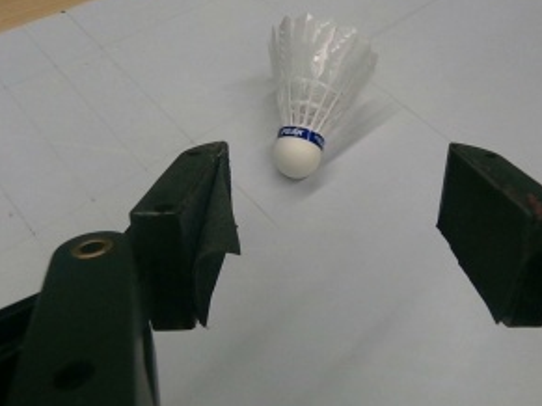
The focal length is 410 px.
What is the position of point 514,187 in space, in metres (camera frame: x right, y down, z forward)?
(0.054, -0.004, 0.084)

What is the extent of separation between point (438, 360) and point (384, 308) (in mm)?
55

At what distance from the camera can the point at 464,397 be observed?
0.279 meters

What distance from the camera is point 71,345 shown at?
0.059m

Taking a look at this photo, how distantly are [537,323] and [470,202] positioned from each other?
31mm

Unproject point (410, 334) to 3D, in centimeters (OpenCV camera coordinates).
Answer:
(10.8, 10.1, 30.2)

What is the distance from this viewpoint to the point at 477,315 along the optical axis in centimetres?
31.2

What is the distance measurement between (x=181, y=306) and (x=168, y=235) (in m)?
0.017

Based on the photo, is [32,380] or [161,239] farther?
[161,239]

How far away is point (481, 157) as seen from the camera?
0.317 feet

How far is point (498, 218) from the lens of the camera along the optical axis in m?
0.085

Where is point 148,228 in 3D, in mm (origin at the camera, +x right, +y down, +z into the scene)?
(-23, 5, 81)

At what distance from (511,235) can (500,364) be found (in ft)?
0.893

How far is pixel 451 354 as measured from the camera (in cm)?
29.5

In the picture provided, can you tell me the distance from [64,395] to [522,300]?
3.32 inches

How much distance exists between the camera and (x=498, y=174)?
9.0 centimetres

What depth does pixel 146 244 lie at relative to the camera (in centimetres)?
8.2

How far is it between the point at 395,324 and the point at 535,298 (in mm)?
241

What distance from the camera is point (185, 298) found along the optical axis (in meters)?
0.087
